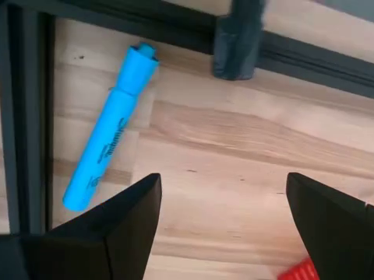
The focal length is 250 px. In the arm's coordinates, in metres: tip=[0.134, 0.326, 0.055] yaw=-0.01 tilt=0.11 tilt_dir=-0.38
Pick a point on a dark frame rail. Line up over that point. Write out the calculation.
Dark frame rail: pixel (22, 116)
Spot straight below the gripper: (207, 130)
Error right in the picture ~ -0.109 m
Error up in the picture ~ 0.020 m
Picture right, in the arm's axes = (cos(yaw), sin(yaw)) = (cos(-0.01), sin(-0.01)) = (1.000, -0.010)
Picture up, in the arm's axes = (-sin(yaw), cos(yaw)) = (0.010, 1.000)
Move = error right * picture right + error up * picture up = -0.109 * (1.000, -0.010) + 0.020 * (0.010, 1.000) = (-0.109, 0.021) m
New position = tip + move = (0.134, 0.326) + (-0.109, 0.021) = (0.025, 0.347) m
Distance to move = sqrt((-0.109)**2 + 0.021**2) = 0.111 m
Already lined up (within 0.02 m)? 0.111 >= 0.02, so no
